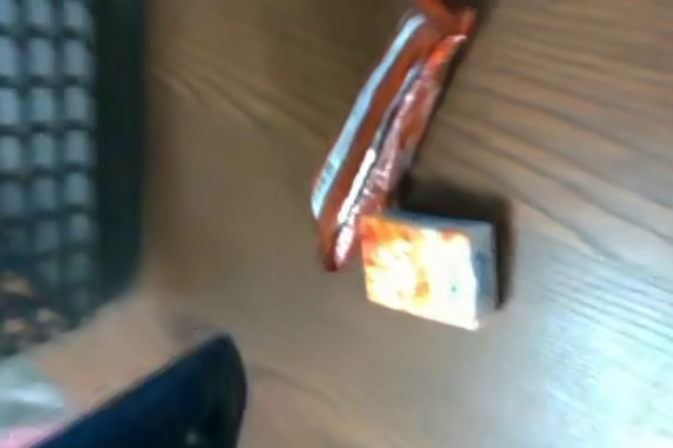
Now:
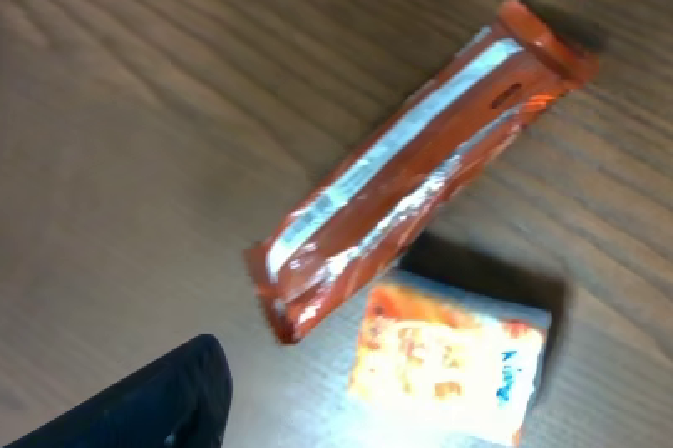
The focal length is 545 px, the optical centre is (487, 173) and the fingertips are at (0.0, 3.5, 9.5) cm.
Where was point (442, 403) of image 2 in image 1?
[420, 300]
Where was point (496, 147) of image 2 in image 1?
[424, 100]
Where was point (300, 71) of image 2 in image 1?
[317, 79]
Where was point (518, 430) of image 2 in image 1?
[473, 316]
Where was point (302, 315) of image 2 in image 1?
[338, 248]
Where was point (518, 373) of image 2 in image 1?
[459, 271]
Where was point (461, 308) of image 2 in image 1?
[413, 226]
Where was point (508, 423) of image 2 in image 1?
[465, 311]
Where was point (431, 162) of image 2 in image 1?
[378, 122]
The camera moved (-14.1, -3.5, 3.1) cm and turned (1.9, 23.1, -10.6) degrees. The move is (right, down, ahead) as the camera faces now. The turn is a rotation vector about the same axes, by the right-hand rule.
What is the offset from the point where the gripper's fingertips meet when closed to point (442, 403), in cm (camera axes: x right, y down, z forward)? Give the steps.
Same point in image 1: (420, 300)
Lens distortion: small
With the camera's turn undone = (420, 300) rotated by (-1.9, -23.1, 10.6) degrees = (140, 301)
Disparity in x = 140 - 442 = -302 px
Pixels from centre = 140 - 487 = -347 px
Depth = (focal length * move right - pixels from centre * move ahead) / disparity = (545 * (-14.1) - (-347) * 3.1) / (-302) = (-7684.5 - (-1075.7)) / (-302) = -6608.8 / (-302) = 21.9 cm
Right of the camera = (x - centre x) * depth / focal length = (442 - 487) * 21.9 / 545 = -1.8 cm
Down from the camera = (y - centre y) * depth / focal length = (403 - 173) * 21.9 / 545 = 9.2 cm
Offset = (right, down, depth) - fingertips = (-1.8, 9.2, 21.9) - (0.0, 3.5, 9.5) = (-1.8, 5.7, 12.4) cm
Would the fingertips close on that exact spot? no
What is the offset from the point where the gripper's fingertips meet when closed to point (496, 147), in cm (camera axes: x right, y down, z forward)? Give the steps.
Same point in image 1: (424, 100)
Lens distortion: small
With the camera's turn undone = (424, 100) rotated by (-1.9, -23.1, 10.6) degrees = (195, 76)
Disparity in x = 195 - 496 = -301 px
Pixels from centre = 195 - 487 = -292 px
Depth = (focal length * move right - pixels from centre * move ahead) / disparity = (545 * (-14.1) - (-292) * 3.1) / (-301) = (-7684.5 - (-905.2)) / (-301) = -6779.3 / (-301) = 22.5 cm
Right of the camera = (x - centre x) * depth / focal length = (496 - 487) * 22.5 / 545 = 0.4 cm
Down from the camera = (y - centre y) * depth / focal length = (147 - 173) * 22.5 / 545 = -1.1 cm
Offset = (right, down, depth) - fingertips = (0.4, -1.1, 22.5) - (0.0, 3.5, 9.5) = (0.4, -4.6, 13.0) cm
Would the fingertips close on that exact spot? no
